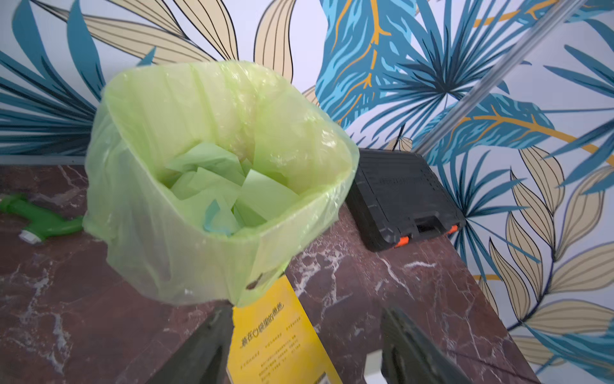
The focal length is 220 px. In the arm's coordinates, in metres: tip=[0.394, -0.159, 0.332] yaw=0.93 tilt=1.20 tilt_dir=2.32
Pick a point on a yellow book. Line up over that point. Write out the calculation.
Yellow book: at (278, 352)
Going straight down, the gripper lands at: (218, 361)
Offset right in the picture ≈ 0.086 m
Offset up in the picture ≈ 0.010 m
Picture right, in the arm's axes = (cos(yaw), sin(yaw)) = (cos(0.93), sin(0.93)) = (0.598, 0.802)
Picture up, in the arm's axes = (-sin(yaw), cos(yaw)) = (-0.802, 0.598)
Move = offset right × picture right + offset up × picture up = 0.086 × (0.598, 0.802) + 0.010 × (-0.802, 0.598) = (0.043, 0.075) m
Target = tip + move = (0.394, -0.159) + (0.043, 0.075) = (0.437, -0.084) m
Distance to move = √(0.043² + 0.075²) = 0.086 m
Lined up already (within 0.02 m)? 0.086 ≥ 0.02, so no
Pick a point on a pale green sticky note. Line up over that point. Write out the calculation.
Pale green sticky note: at (205, 180)
Going straight down, the gripper lands at: (218, 361)
Offset right in the picture ≈ -0.081 m
Offset up in the picture ≈ 0.190 m
Picture right, in the arm's axes = (cos(yaw), sin(yaw)) = (cos(0.93), sin(0.93)) = (0.598, 0.802)
Picture up, in the arm's axes = (-sin(yaw), cos(yaw)) = (-0.802, 0.598)
Move = offset right × picture right + offset up × picture up = -0.081 × (0.598, 0.802) + 0.190 × (-0.802, 0.598) = (-0.201, 0.049) m
Target = tip + move = (0.394, -0.159) + (-0.201, 0.049) = (0.193, -0.110) m
Distance to move = √((-0.201)² + 0.049²) = 0.207 m
Lined up already (within 0.02 m)? 0.207 ≥ 0.02, so no
